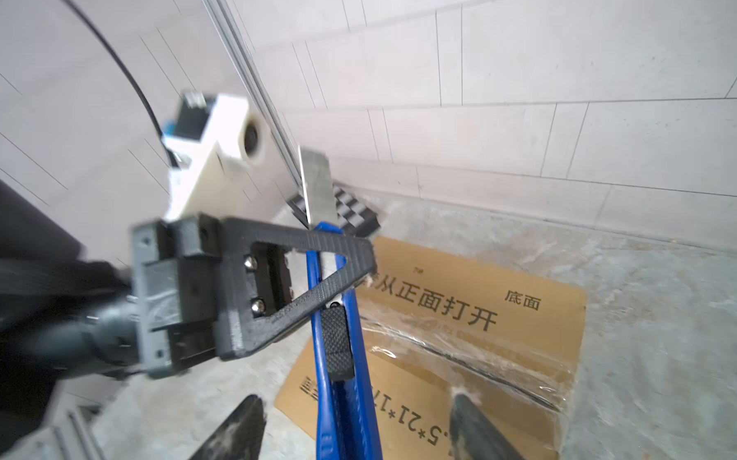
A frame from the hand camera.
Of the spot at (277, 24) and the spot at (252, 138), the more distant from the viewpoint is the spot at (277, 24).
The direct distance between the spot at (229, 40) and the spot at (401, 161) works out to 470mm.
Ranking the spot at (315, 19) and the spot at (401, 161) by depth, the farther comes out as the spot at (401, 161).
Along the camera's viewing axis, the spot at (177, 71) is 590mm out.
